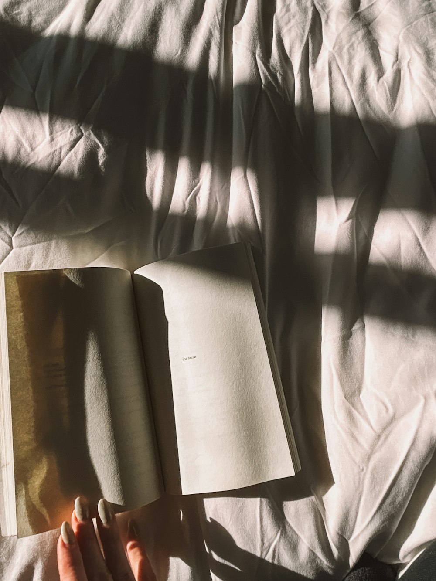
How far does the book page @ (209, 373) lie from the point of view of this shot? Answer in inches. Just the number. 24.5
